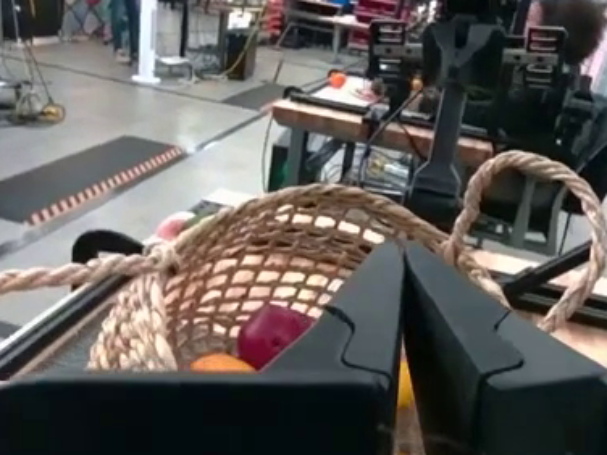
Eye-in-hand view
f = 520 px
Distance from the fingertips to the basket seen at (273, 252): 41.6 cm.
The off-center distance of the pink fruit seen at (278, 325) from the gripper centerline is 9.3 cm to the left.
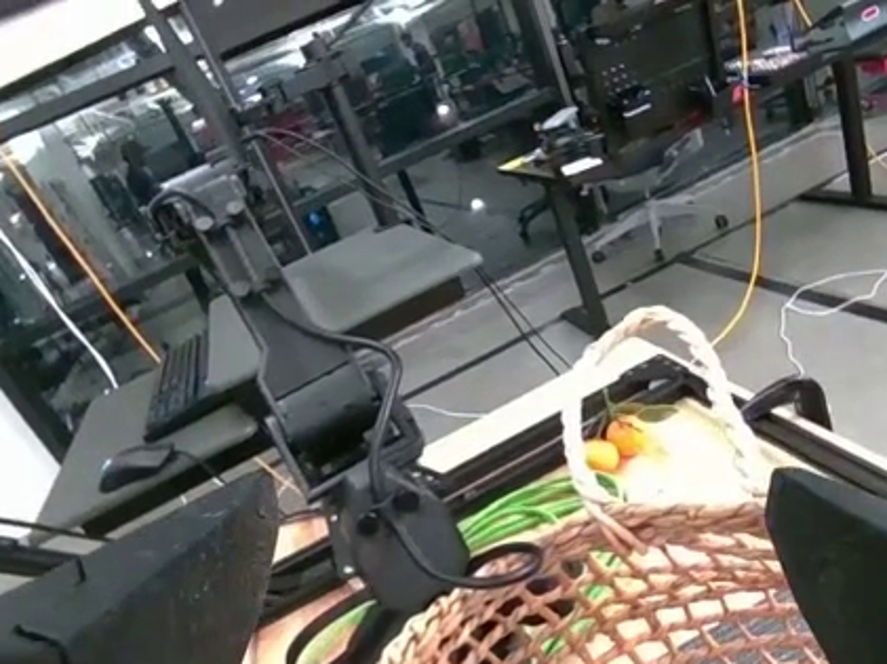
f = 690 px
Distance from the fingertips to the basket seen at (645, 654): 35.5 cm.
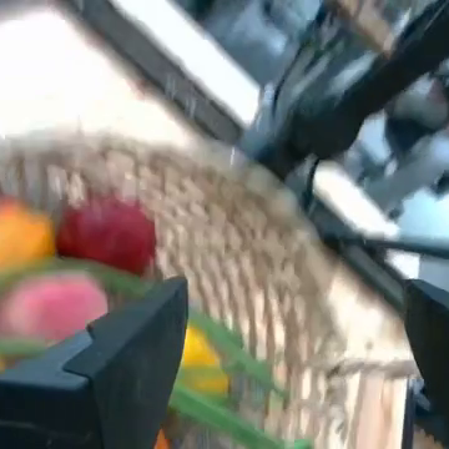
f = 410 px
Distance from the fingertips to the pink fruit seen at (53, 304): 22.4 cm.
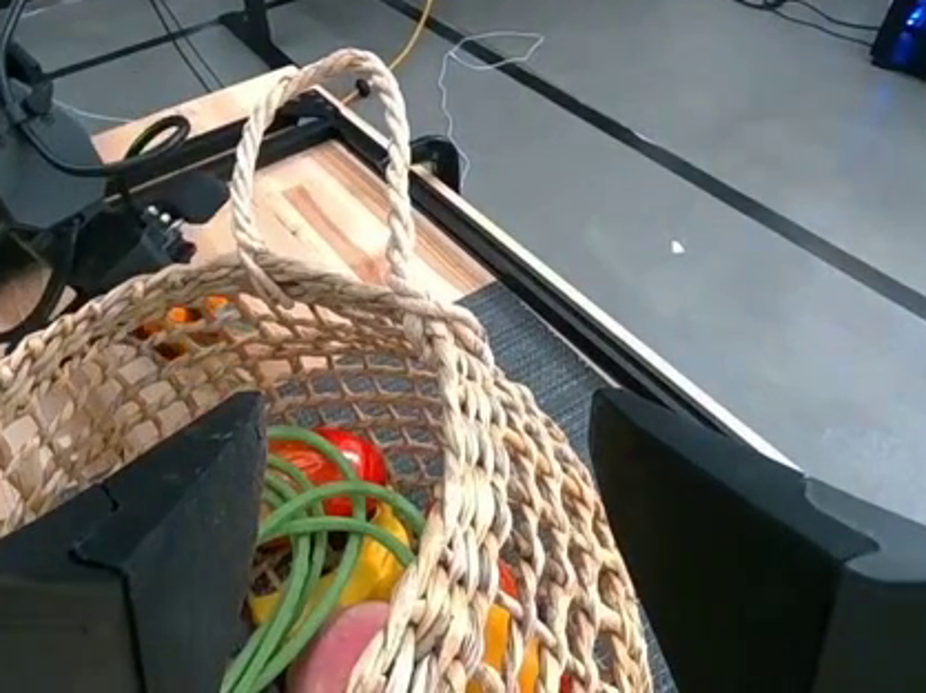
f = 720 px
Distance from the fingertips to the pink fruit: 28.0 cm.
